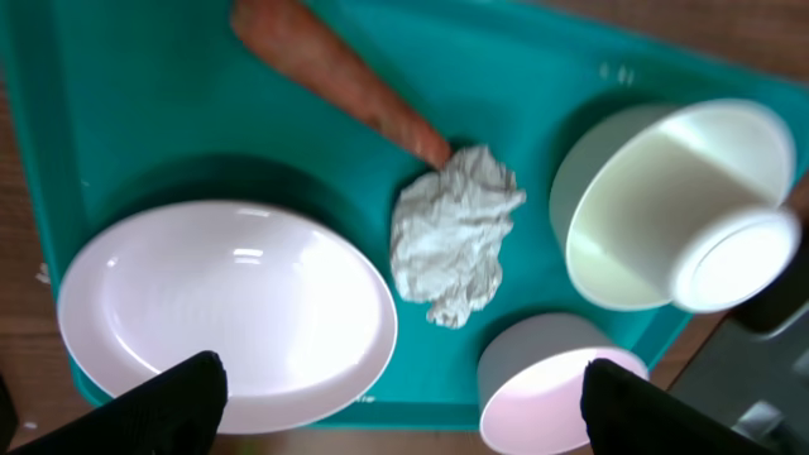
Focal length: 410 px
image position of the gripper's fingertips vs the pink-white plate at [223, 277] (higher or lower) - Lower.
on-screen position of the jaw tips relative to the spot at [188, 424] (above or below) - Above.
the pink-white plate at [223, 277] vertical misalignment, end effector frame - Down: 59 mm.
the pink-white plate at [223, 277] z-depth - 240 mm.
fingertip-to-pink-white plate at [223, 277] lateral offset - Left: 107 mm.
